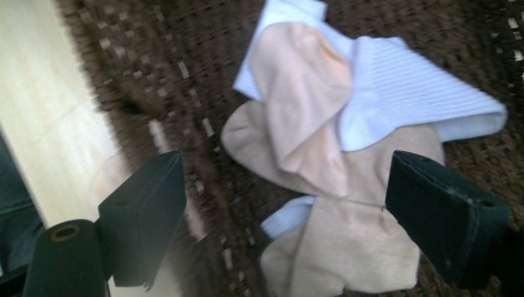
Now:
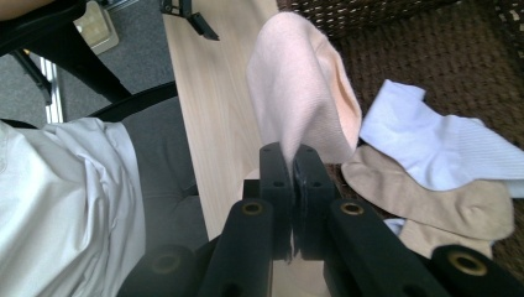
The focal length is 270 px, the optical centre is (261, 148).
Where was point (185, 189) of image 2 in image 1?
hidden
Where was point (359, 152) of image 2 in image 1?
[244, 112]
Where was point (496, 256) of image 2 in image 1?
hidden
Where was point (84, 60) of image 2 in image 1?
out of view
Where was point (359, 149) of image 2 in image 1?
[242, 107]
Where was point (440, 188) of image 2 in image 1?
[355, 147]
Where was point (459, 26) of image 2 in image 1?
out of view
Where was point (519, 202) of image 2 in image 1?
[452, 145]
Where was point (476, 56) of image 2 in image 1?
out of view
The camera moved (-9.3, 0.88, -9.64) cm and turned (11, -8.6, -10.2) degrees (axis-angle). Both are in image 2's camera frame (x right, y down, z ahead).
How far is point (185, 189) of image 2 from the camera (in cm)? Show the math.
In image 1: hidden, so can't triangulate
Estimated depth ≈ 48.6 cm
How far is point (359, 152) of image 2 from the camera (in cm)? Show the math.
In image 1: (244, 112)
Lens distortion: small
Corrected for the turn = (244, 112) rotated by (-11, 8.6, 10.2) degrees = (287, 165)
Disparity in x = 287 − 359 = -72 px
Pixels from centre = 287 − 261 = 26 px
Depth = (focal length × move right − pixels from centre × move ahead) / disparity = (270 × (-9.3) − 26 × (-9.64)) / (-72) = (-2511 − (-250.64)) / (-72) = -2260.36 / (-72) = 31.4 cm
